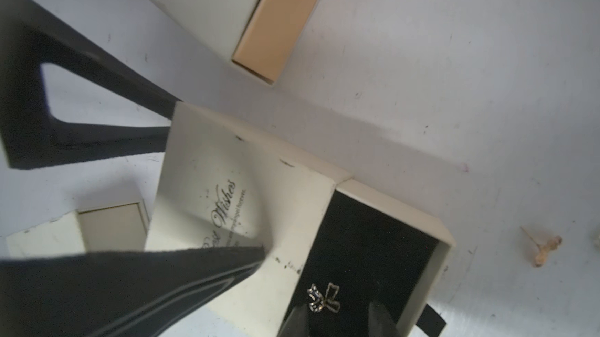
> Find the gripper displacement, left-right and up-down in the camera view, that aligns it with the cream jewelry box at pixel column 233, row 183. Report lengths in inches.
1.6 left, 1.7 up
> From the fingertips, how far forward (along the gripper axis) is the silvery bow-shaped earring at pixel column 321, row 301, in inches?
0.9
> Quick check: fingertips to the cream jewelry box at pixel column 233, row 183, along the approach axis, how far, in inches?
1.0
> How far forward along the gripper's axis does the gold stud earring at pixel column 545, row 247 sit relative to the gripper's fingertips, in inches?
0.6
> lateral offset of the gold stud earring at pixel column 545, row 247 from the gripper fingers, in inches?
3.7 right
